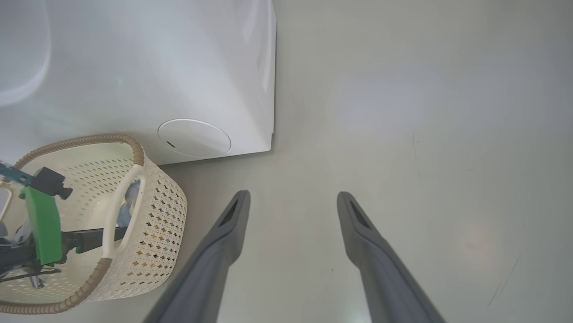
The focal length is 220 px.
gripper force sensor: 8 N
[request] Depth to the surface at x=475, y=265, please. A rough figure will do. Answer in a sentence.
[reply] The estimated depth of the surface at x=475, y=265 from the camera is 25 centimetres.
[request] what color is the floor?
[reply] the floor is grey.
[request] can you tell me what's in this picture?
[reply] a gripper's two dark fingers point over a smooth grey floor, with a white appliance at the top left and a cream basket holding some green and black items below it.
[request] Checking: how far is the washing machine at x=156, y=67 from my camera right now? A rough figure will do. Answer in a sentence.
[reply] In this image, the depth of the washing machine at x=156, y=67 is roughly 22 centimetres.
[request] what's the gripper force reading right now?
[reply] 8 N
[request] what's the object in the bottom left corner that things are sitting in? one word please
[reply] basket
